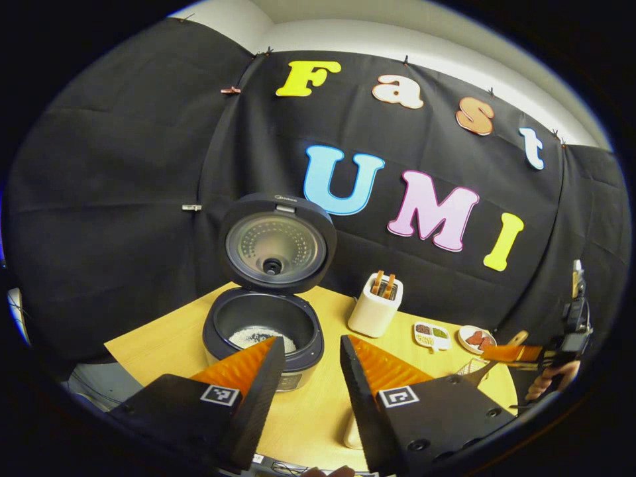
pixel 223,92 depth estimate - 790 millimetres
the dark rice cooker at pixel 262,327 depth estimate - 453 millimetres
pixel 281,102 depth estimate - 867 millimetres
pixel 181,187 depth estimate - 819 millimetres
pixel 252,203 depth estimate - 346 millimetres
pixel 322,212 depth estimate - 386 millimetres
